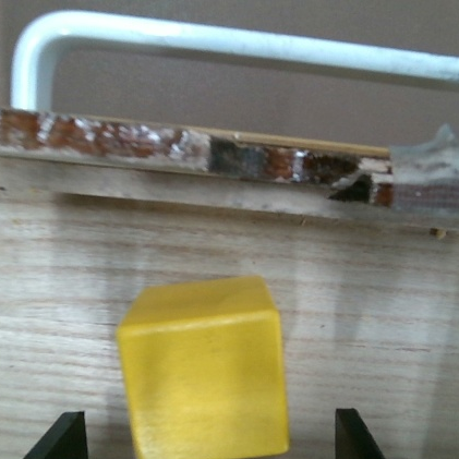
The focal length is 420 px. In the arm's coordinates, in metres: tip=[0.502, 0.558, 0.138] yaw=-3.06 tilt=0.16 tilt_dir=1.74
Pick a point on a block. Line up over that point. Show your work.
Block: pixel (204, 370)
Where the gripper would land: (213, 390)
Gap right in the image ~ 0.000 m
Gap up in the image ~ 0.038 m
Image right, in the arm's axes = (cos(yaw), sin(yaw)) = (cos(-3.06), sin(-3.06)) = (-0.997, -0.082)
Image up, in the arm's axes = (-sin(yaw), cos(yaw)) = (0.082, -0.997)
Move = gap right * image right + gap up * image up = 0.000 * (-0.997, -0.082) + 0.038 * (0.082, -0.997) = (0.003, -0.038) m
Goal = tip + move = (0.502, 0.558) + (0.003, -0.038) = (0.505, 0.520) m
Distance to move = sqrt(0.003**2 + (-0.038)**2) = 0.038 m
Already lined up (within 0.02 m)? 0.038 >= 0.02, so no
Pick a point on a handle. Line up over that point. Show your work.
Handle: pixel (269, 49)
Where the gripper would land: (213, 390)
Gap right in the image ~ 0.021 m
Gap up in the image ~ 0.129 m
Image right, in the arm's axes = (cos(yaw), sin(yaw)) = (cos(-3.06), sin(-3.06)) = (-0.997, -0.082)
Image up, in the arm's axes = (-sin(yaw), cos(yaw)) = (0.082, -0.997)
Move = gap right * image right + gap up * image up = 0.021 * (-0.997, -0.082) + 0.129 * (0.082, -0.997) = (-0.010, -0.130) m
Goal = tip + move = (0.502, 0.558) + (-0.010, -0.130) = (0.492, 0.428) m
Distance to move = sqrt((-0.010)**2 + (-0.130)**2) = 0.130 m
Already lined up (within 0.02 m)? 0.130 >= 0.02, so no
